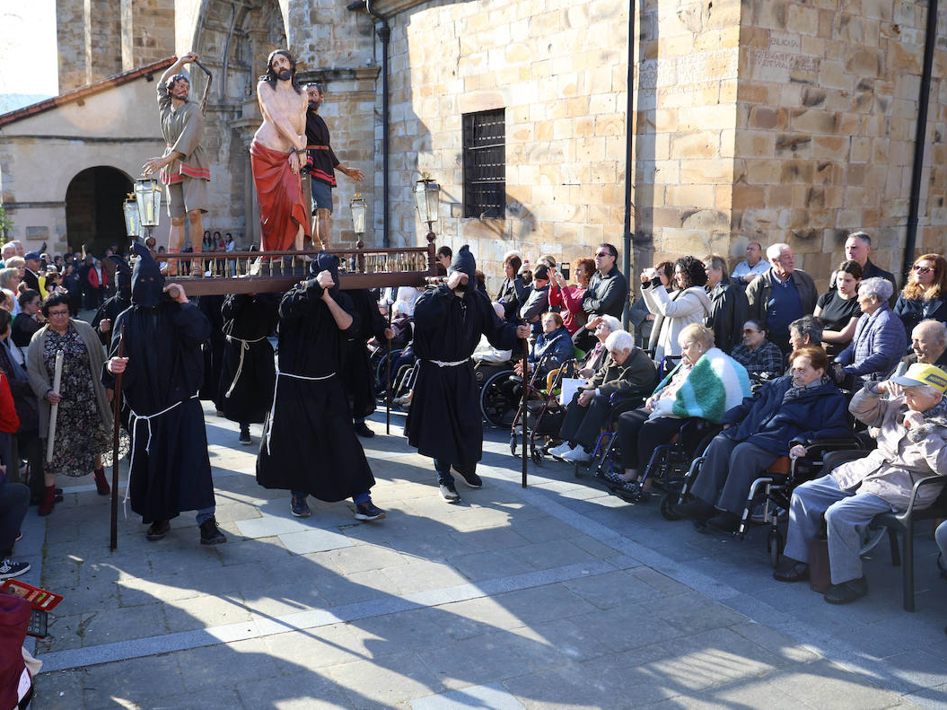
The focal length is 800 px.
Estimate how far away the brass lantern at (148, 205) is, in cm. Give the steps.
Opposite edges: (140, 178), (149, 233)
Actual span: about 41.9 cm
Span in pixels = sqrt((149 - 140)^2 + (233 - 178)^2) = 56 px
Distance from the camera = focal length * actual span / span in pixels = 800 * 41.9 / 56 = 598.6 cm
